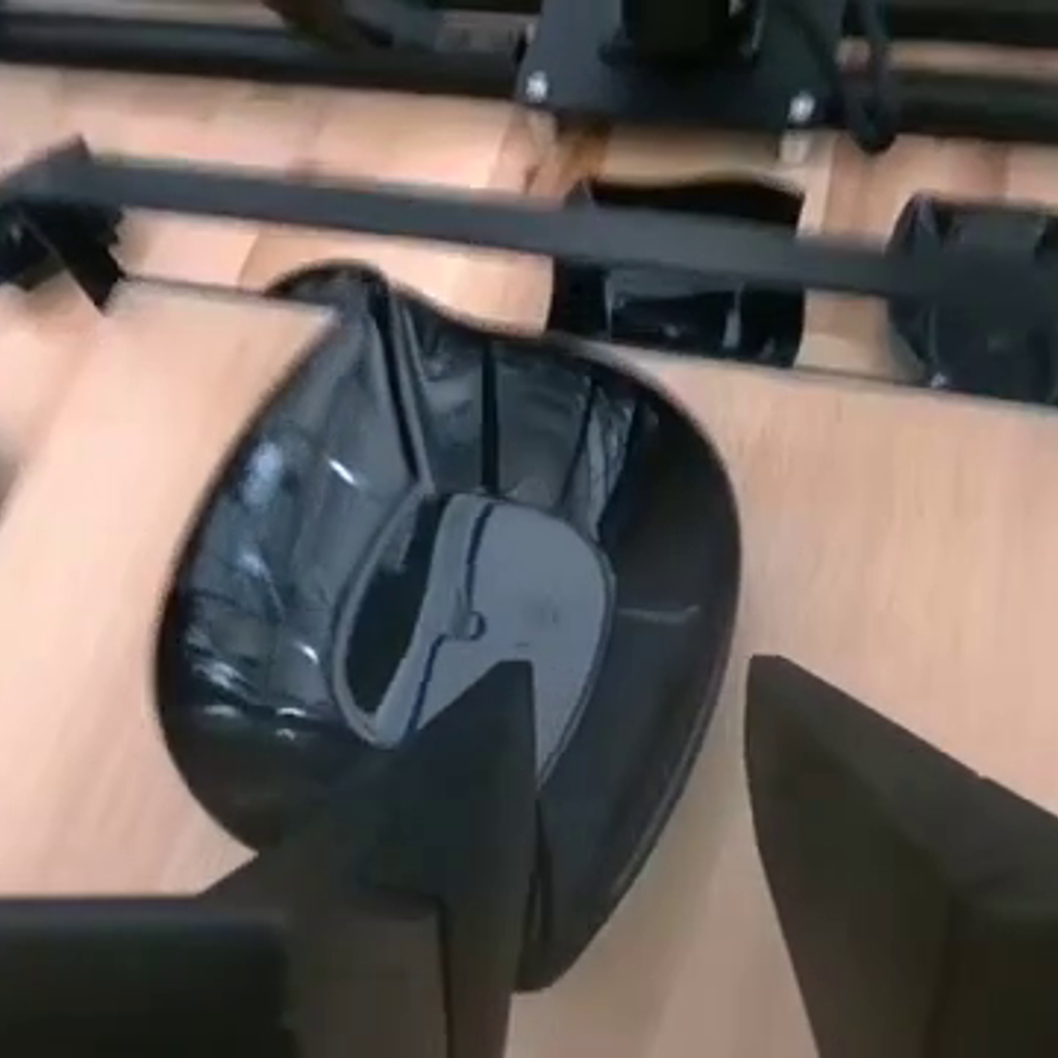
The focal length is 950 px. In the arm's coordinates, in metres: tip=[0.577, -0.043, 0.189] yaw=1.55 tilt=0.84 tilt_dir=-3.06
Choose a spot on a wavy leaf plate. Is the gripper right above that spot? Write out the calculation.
Wavy leaf plate: at (451, 592)
Where the gripper would land: (652, 740)
Offset right in the image ≈ -0.030 m
Offset up in the image ≈ 0.026 m
Image right, in the arm's axes = (cos(yaw), sin(yaw)) = (cos(1.55), sin(1.55)) = (0.021, 1.000)
Image up, in the arm's axes = (-sin(yaw), cos(yaw)) = (-1.000, 0.021)
Move = offset right × image right + offset up × image up = -0.030 × (0.021, 1.000) + 0.026 × (-1.000, 0.021) = (-0.027, -0.029) m
New position = tip + move = (0.577, -0.043) + (-0.027, -0.029) = (0.550, -0.072) m
Length of the move = √((-0.027)² + (-0.029)²) = 0.040 m
Lined up (within 0.02 m)? 0.040 ≥ 0.02, so no
